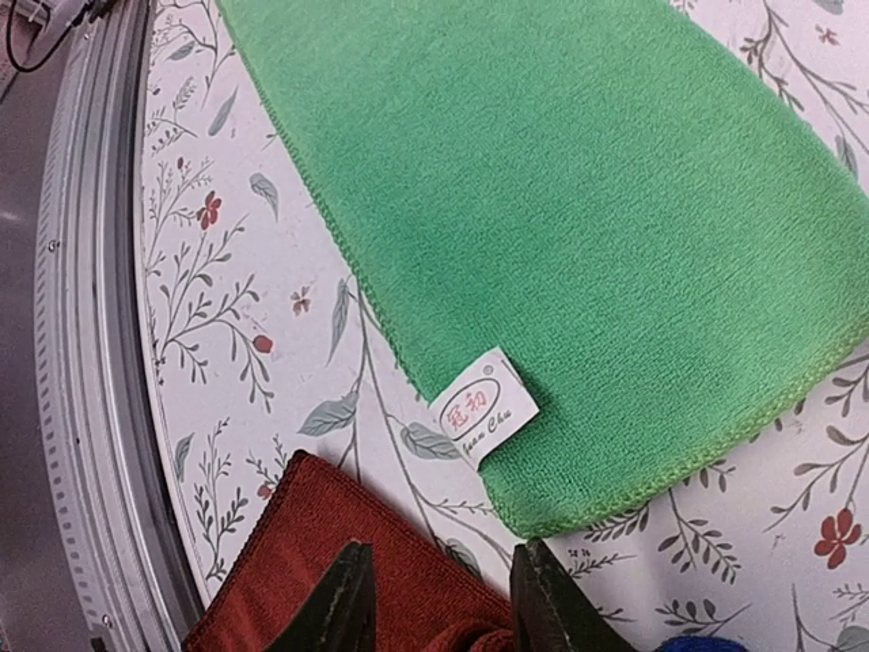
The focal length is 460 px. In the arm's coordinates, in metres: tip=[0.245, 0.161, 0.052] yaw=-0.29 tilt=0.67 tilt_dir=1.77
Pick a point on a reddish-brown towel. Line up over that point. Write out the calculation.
Reddish-brown towel: at (432, 607)
Spot straight below the gripper: (493, 510)
Offset right in the picture ≈ -0.020 m
Offset up in the picture ≈ -0.036 m
Picture right, in the arm's axes = (cos(yaw), sin(yaw)) = (cos(-0.29), sin(-0.29)) = (0.958, -0.286)
Picture up, in the arm's axes = (-sin(yaw), cos(yaw)) = (0.286, 0.958)
Move = offset right * picture right + offset up * picture up = -0.020 * (0.958, -0.286) + (-0.036) * (0.286, 0.958) = (-0.029, -0.029) m
New position = tip + move = (0.245, 0.161) + (-0.029, -0.029) = (0.216, 0.132) m
Length of the move = sqrt((-0.029)^2 + (-0.029)^2) = 0.041 m
Lined up before the move (within 0.02 m)? 0.041 >= 0.02, so no
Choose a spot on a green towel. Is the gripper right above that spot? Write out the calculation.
Green towel: at (562, 184)
Spot straight below the gripper: (493, 510)
Offset right in the picture ≈ 0.027 m
Offset up in the picture ≈ 0.103 m
Picture right, in the arm's axes = (cos(yaw), sin(yaw)) = (cos(-0.29), sin(-0.29)) = (0.958, -0.286)
Picture up, in the arm's axes = (-sin(yaw), cos(yaw)) = (0.286, 0.958)
Move = offset right * picture right + offset up * picture up = 0.027 * (0.958, -0.286) + 0.103 * (0.286, 0.958) = (0.055, 0.091) m
New position = tip + move = (0.245, 0.161) + (0.055, 0.091) = (0.300, 0.252) m
Length of the move = sqrt(0.055^2 + 0.091^2) = 0.106 m
Lined up (within 0.02 m)? 0.106 >= 0.02, so no
